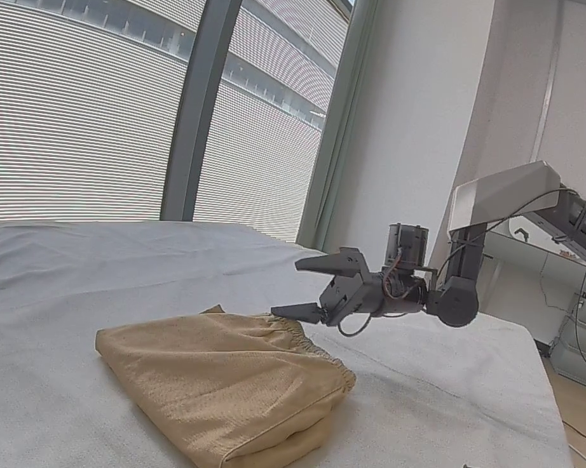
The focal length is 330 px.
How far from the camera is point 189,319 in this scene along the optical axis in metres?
0.388

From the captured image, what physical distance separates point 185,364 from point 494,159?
2.680 m

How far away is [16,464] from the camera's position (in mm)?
165

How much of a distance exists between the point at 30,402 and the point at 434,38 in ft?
8.172

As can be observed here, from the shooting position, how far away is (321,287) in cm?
84.7

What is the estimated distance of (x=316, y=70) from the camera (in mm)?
2007

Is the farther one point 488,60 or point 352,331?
point 488,60

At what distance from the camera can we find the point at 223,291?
0.658 metres

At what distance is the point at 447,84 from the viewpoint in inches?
74.75

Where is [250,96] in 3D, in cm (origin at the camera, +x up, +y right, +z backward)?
(70.5, -21.5, -166.9)

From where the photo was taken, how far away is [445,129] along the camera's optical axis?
1.911 m

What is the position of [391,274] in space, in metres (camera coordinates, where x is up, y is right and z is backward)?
(-0.047, 0.123, -0.398)

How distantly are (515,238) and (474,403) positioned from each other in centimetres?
212.0

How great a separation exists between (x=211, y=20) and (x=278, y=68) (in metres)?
0.467

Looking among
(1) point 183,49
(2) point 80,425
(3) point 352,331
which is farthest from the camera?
(1) point 183,49

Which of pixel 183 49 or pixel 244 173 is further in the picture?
pixel 244 173

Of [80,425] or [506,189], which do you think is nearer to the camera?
[80,425]

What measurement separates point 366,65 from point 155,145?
146.6 cm

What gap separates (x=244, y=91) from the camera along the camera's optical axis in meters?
1.633

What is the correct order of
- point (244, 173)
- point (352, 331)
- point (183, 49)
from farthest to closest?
point (244, 173), point (183, 49), point (352, 331)

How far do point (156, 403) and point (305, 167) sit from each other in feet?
6.507

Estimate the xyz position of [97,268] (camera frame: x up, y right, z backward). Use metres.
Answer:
(-0.056, -0.409, -0.629)

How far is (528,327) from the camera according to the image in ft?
7.117
